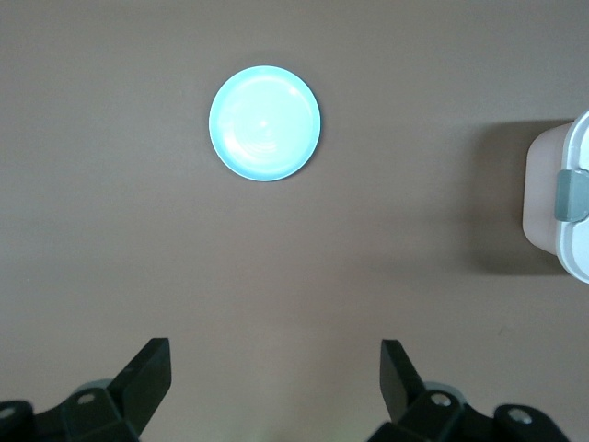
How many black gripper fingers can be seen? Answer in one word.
Two
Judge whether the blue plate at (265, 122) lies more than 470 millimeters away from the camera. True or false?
True.
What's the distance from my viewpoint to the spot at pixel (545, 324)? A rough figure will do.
~622 millimeters.
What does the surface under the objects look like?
A plain, smooth greyish surface
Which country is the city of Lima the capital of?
Lima is the capital of Peru.
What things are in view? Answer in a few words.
A light blue plate, a lidded container and black gripper fingers
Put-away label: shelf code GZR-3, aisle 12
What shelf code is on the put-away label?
GZR-3
